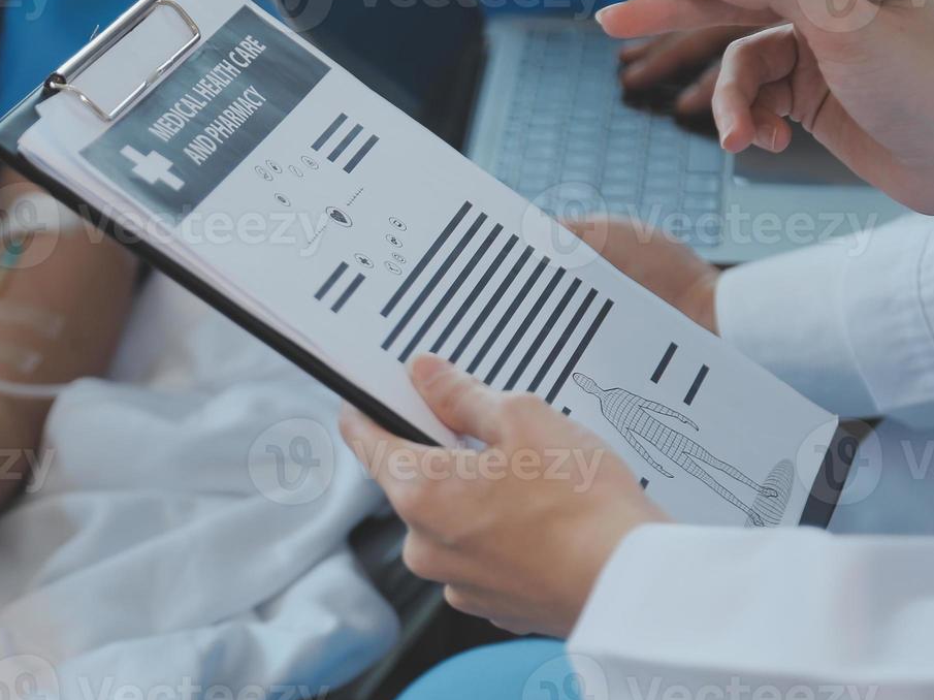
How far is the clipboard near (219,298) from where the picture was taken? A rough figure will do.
about 20 in
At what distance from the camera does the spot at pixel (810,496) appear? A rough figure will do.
about 22 in
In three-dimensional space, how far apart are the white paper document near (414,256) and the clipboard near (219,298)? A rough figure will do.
about 3 in
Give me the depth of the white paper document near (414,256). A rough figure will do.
about 21 in
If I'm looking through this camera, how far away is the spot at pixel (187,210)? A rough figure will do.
about 20 in
